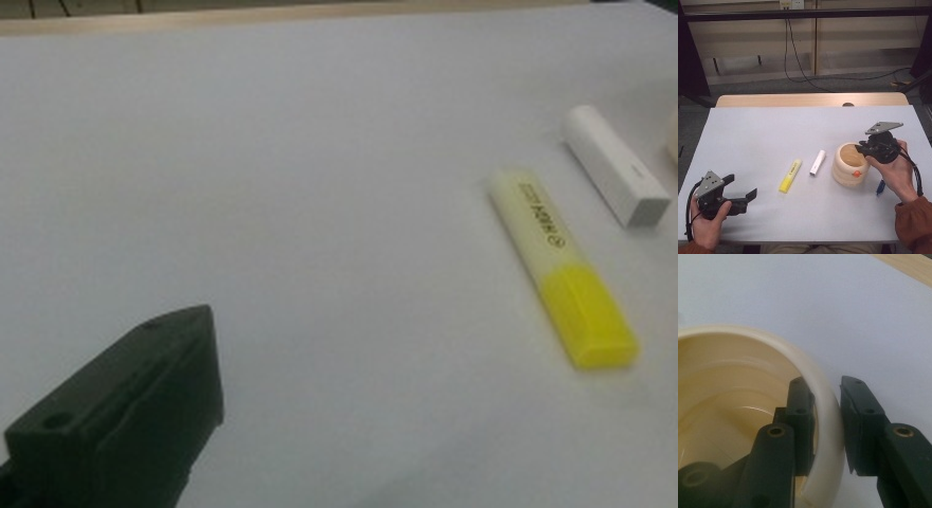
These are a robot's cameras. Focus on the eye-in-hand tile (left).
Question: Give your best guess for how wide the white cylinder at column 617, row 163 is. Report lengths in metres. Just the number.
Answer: 0.024

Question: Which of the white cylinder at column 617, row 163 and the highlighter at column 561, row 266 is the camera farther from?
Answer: white cylinder

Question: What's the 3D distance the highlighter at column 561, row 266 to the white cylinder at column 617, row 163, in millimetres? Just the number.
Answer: 92

